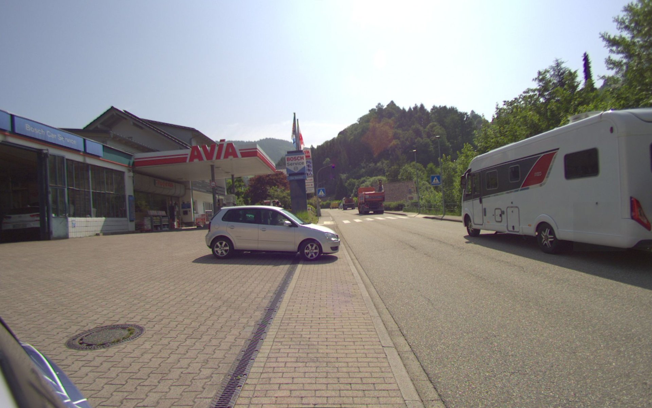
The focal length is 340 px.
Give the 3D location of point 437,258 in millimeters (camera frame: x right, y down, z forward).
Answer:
(2925, 1354, 8493)

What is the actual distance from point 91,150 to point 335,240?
1507 cm

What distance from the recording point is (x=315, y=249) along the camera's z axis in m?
9.27

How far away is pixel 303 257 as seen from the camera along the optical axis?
9198mm

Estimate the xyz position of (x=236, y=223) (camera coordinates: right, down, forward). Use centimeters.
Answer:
(-234, 55, 933)

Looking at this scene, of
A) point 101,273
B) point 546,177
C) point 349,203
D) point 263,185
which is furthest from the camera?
point 349,203

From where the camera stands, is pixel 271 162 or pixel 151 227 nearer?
pixel 151 227

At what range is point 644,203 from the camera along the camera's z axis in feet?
17.7

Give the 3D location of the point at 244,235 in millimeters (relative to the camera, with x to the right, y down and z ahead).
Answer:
(-2100, 871, 9282)

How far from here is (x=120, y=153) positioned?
2001 cm

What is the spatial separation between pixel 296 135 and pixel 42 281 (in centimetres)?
1741

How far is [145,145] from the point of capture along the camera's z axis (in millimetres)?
29368

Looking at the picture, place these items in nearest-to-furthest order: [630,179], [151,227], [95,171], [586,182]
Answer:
1. [630,179]
2. [586,182]
3. [95,171]
4. [151,227]

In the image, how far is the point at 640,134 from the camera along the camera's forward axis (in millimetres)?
5415

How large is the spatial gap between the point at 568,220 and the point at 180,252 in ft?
33.7

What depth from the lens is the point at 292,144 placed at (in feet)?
73.8

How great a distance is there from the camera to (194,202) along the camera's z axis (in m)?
33.4

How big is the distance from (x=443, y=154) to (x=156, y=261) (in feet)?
89.9

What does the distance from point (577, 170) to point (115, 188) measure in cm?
2285

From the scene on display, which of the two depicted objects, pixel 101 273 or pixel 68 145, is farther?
pixel 68 145

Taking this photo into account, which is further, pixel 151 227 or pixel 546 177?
pixel 151 227

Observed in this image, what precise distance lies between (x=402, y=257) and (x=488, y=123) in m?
16.6

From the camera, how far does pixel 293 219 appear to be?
30.8ft
